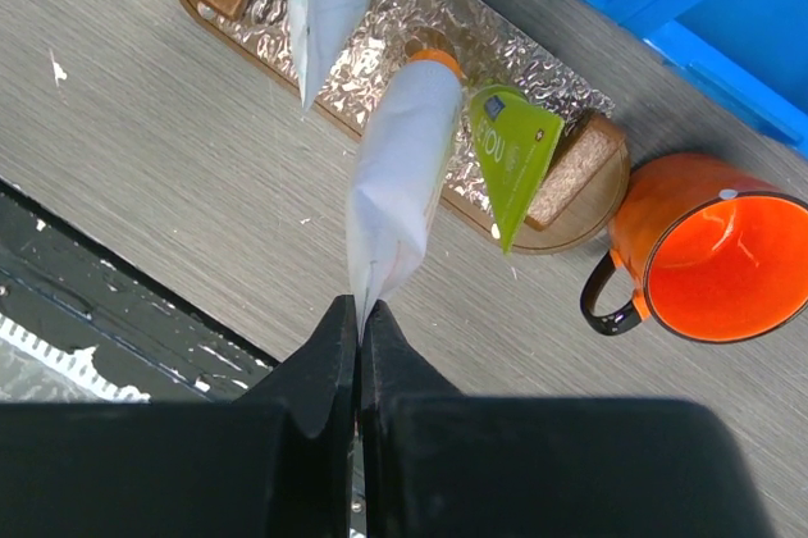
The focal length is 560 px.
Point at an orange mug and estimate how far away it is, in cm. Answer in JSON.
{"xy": [720, 242], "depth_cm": 35.4}
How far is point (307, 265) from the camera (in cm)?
40.6
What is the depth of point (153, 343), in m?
0.451
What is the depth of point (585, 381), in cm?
42.0
